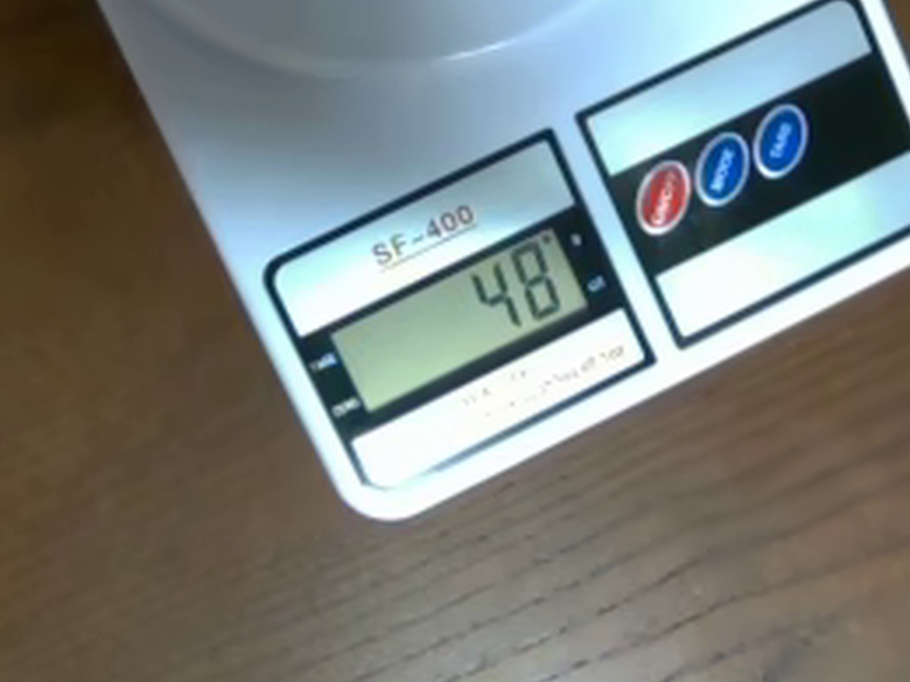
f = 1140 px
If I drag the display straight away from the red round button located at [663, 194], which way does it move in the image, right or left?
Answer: left
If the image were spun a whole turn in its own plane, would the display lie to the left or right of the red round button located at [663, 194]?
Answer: left
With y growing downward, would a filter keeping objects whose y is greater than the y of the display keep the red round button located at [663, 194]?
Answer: no
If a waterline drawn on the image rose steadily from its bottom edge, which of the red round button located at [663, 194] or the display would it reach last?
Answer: the red round button
